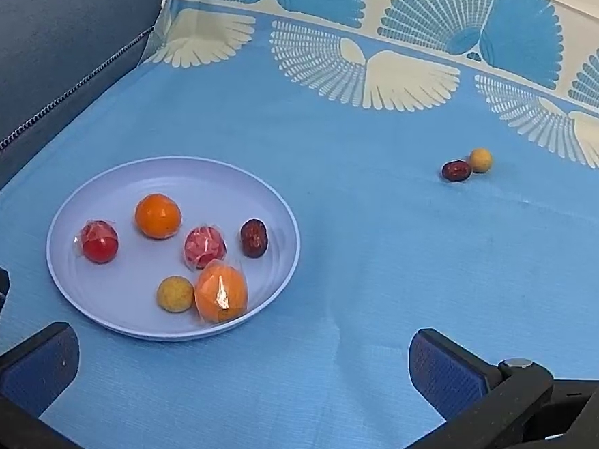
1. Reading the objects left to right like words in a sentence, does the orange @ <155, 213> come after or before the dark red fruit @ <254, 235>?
Before.
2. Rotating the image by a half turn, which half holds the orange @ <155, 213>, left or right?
Right.
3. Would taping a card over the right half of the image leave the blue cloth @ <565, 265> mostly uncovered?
No.
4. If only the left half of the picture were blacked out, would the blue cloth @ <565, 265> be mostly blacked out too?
No.
